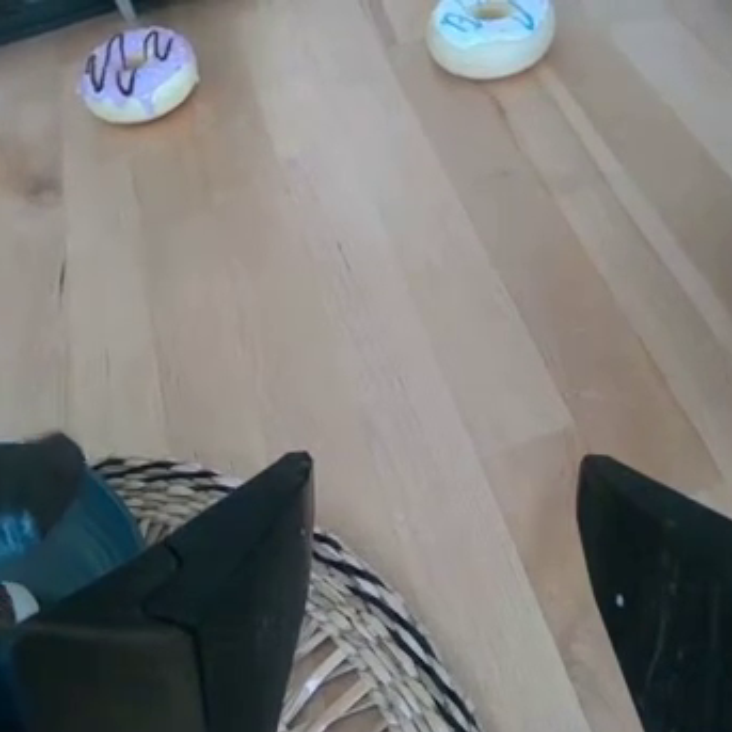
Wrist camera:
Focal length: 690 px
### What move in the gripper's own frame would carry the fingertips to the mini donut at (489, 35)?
Right by 5.4 cm, up by 11.1 cm and forward by 39.7 cm.

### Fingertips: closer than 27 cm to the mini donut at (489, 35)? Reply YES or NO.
NO.

